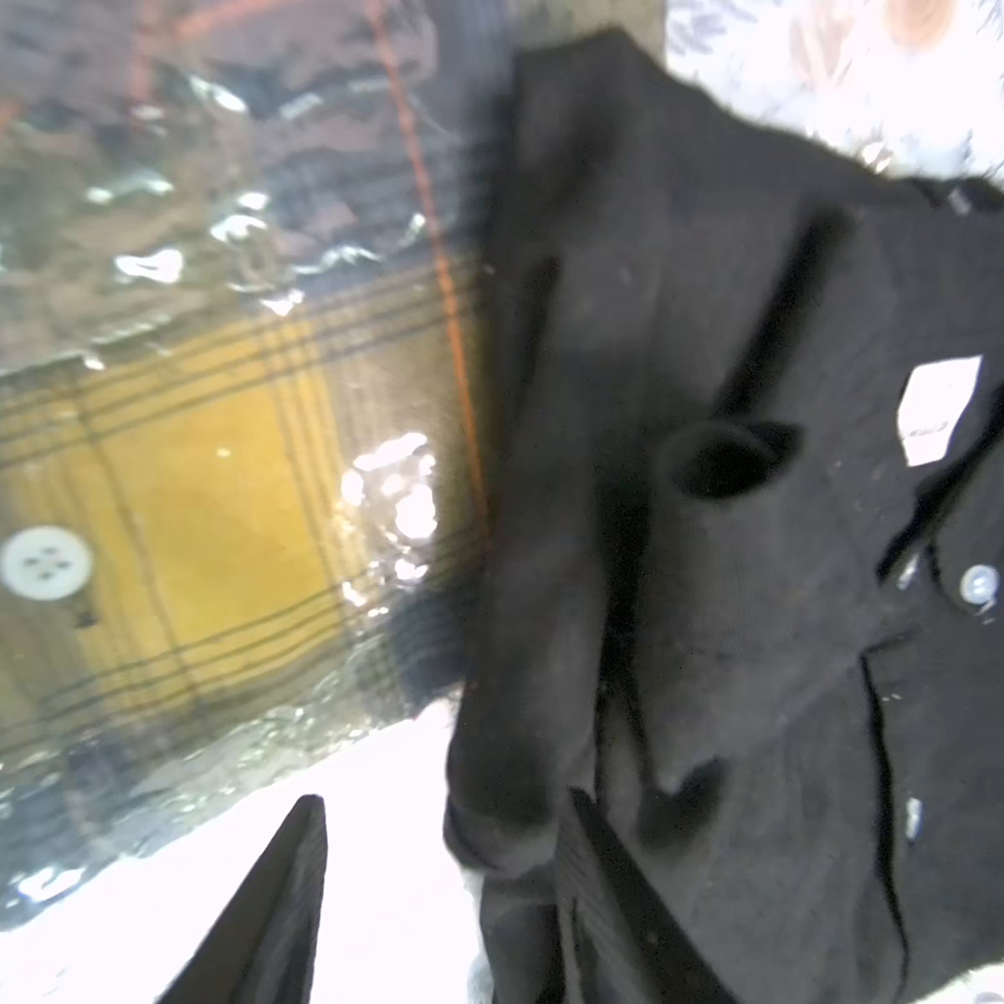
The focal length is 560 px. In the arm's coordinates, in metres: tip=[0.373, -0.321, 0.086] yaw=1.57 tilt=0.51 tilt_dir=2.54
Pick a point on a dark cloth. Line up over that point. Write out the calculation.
Dark cloth: pixel (885, 771)
Spot straight below the gripper: (392, 735)
Offset right in the picture ≈ 0.155 m
Offset up in the picture ≈ -0.033 m
Picture right, in the arm's axes = (cos(yaw), sin(yaw)) = (cos(1.57), sin(1.57)) = (0.001, 1.000)
Picture up, in the arm's axes = (-sin(yaw), cos(yaw)) = (-1.000, 0.001)
Move = offset right * picture right + offset up * picture up = 0.155 * (0.001, 1.000) + (-0.033) * (-1.000, 0.001) = (0.033, 0.155) m
Target = tip + move = (0.373, -0.321) + (0.033, 0.155) = (0.406, -0.166) m
Distance to move = sqrt(0.033^2 + 0.155^2) = 0.158 m
Lined up to begin with (within 0.02 m)? 0.158 >= 0.02, so no
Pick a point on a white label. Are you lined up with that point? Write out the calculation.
White label: pixel (940, 385)
Spot straight below the gripper: (392, 735)
Offset right in the picture ≈ 0.135 m
Offset up in the picture ≈ 0.073 m
Picture right, in the arm's axes = (cos(yaw), sin(yaw)) = (cos(1.57), sin(1.57)) = (0.001, 1.000)
Picture up, in the arm's axes = (-sin(yaw), cos(yaw)) = (-1.000, 0.001)
Move = offset right * picture right + offset up * picture up = 0.135 * (0.001, 1.000) + 0.073 * (-1.000, 0.001) = (-0.073, 0.135) m
Target = tip + move = (0.373, -0.321) + (-0.073, 0.135) = (0.300, -0.186) m
Distance to move = sqrt((-0.073)^2 + 0.135^2) = 0.153 m
Lined up (within 0.02 m)? 0.153 >= 0.02, so no
